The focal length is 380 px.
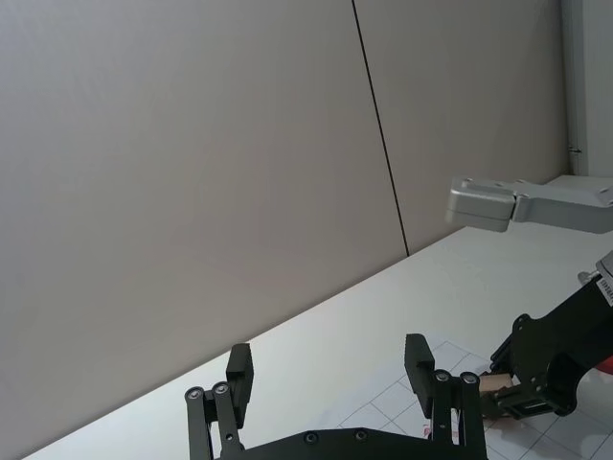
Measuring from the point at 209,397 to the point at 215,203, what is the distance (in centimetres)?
33.9

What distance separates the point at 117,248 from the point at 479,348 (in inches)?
16.34

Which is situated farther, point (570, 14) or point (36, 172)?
point (570, 14)

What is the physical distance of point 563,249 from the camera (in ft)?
1.755

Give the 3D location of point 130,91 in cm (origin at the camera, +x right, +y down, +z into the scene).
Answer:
(-19.4, -14.6, 41.1)

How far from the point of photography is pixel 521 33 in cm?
66.5

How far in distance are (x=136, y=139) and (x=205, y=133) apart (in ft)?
0.254

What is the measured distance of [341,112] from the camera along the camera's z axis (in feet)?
1.748

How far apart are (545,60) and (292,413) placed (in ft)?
2.483

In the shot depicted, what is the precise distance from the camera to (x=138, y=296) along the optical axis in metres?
0.449

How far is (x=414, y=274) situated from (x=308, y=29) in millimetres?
375

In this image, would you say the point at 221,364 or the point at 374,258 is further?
the point at 374,258

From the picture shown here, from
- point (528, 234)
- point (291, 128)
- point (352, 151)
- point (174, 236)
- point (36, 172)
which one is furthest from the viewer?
point (528, 234)

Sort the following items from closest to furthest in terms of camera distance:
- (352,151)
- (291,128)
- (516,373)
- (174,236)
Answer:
(516,373)
(174,236)
(291,128)
(352,151)

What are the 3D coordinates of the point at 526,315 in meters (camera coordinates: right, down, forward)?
(0.172, 0.072, 0.294)

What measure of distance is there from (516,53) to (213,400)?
75.9 centimetres

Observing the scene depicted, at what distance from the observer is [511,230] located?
62.2cm

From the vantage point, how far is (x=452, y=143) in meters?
0.635

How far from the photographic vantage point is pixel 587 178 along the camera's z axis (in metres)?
0.748

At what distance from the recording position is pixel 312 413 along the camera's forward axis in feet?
1.210

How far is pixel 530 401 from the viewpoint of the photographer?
259 mm

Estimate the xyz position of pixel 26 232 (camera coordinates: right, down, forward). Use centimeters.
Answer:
(-29.3, 0.8, 38.9)
